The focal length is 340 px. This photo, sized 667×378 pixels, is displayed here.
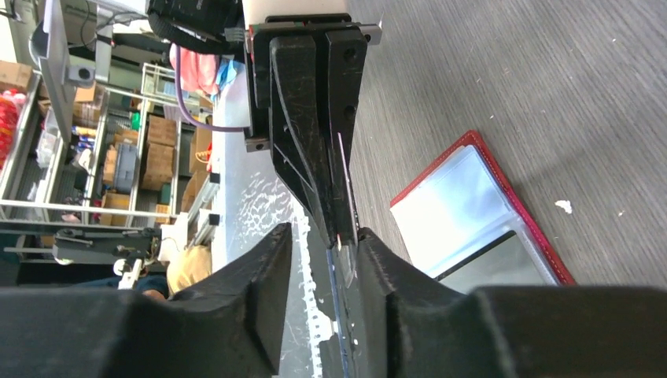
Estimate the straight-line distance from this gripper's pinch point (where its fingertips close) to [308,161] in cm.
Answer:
6.0

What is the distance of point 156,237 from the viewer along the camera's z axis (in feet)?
3.364

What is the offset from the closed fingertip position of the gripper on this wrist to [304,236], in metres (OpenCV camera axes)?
(-0.031, 0.040, 0.310)

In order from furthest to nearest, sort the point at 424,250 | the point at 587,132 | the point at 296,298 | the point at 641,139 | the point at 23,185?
the point at 23,185
the point at 296,298
the point at 424,250
the point at 587,132
the point at 641,139

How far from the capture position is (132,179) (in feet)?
11.229

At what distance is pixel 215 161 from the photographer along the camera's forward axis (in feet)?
3.073

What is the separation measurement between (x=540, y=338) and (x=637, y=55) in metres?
0.228

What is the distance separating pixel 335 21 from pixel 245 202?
1.726ft

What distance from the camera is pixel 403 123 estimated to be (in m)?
0.329

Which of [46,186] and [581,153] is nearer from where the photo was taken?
[581,153]

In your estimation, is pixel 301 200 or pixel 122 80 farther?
pixel 122 80

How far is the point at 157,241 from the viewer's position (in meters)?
1.023

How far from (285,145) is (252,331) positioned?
0.158 m

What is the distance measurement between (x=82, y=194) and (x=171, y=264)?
3167mm

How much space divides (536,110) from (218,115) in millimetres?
906

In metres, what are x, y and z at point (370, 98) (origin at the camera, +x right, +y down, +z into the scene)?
(0.045, -0.106, 0.381)

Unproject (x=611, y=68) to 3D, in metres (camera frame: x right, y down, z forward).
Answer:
(0.160, -0.071, 0.191)

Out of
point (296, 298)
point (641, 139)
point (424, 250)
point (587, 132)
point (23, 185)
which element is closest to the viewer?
point (641, 139)

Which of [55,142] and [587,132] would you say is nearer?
[587,132]

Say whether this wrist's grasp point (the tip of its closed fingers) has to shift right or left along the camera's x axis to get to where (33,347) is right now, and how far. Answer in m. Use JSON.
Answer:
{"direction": "left", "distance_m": 0.024}

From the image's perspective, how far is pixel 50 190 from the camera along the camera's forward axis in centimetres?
320.1

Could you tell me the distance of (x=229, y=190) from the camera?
0.788 m

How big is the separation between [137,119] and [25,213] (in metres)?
1.320

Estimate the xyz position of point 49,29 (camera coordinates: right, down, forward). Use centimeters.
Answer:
(-50.7, -29.6, 61.0)

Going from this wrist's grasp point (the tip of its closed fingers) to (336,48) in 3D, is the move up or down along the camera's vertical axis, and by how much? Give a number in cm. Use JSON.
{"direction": "up", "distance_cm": 9.4}

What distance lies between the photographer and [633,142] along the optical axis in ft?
0.587

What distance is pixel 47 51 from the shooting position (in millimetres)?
607
